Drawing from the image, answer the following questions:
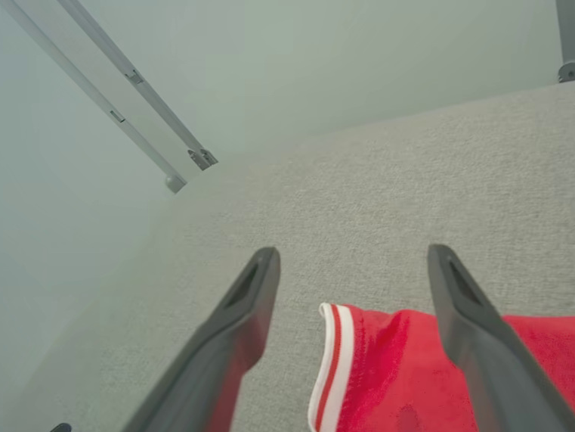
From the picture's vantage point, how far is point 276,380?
0.814 ft

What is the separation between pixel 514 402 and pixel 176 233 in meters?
0.48

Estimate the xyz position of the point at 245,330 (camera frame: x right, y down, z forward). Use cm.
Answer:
(-0.9, 2.5, 8.3)

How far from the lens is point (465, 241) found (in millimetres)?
231

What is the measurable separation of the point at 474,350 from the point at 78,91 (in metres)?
1.01

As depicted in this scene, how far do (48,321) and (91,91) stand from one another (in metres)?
0.51

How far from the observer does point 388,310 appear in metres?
0.23

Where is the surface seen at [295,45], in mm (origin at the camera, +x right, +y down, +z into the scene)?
(15, -318, 708)

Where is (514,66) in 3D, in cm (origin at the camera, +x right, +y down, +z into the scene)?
(35.1, -23.5, 54.0)

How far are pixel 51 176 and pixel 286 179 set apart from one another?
631 millimetres

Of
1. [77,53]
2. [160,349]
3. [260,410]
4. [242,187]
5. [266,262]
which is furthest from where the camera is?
[77,53]

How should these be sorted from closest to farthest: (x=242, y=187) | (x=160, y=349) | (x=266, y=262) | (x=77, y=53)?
(x=266, y=262), (x=160, y=349), (x=242, y=187), (x=77, y=53)

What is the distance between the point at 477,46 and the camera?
54.6cm

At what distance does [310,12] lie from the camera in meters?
0.64

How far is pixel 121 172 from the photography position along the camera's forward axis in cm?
94.2

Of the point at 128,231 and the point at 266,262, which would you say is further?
the point at 128,231

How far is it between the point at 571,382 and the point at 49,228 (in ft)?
2.98

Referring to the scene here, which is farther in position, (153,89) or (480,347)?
(153,89)

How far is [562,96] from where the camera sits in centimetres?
27.2

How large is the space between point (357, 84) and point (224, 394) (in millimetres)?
711

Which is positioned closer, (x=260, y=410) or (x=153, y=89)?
(x=260, y=410)

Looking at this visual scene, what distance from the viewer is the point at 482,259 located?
0.21 meters

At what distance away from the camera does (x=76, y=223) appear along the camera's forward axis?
856 millimetres
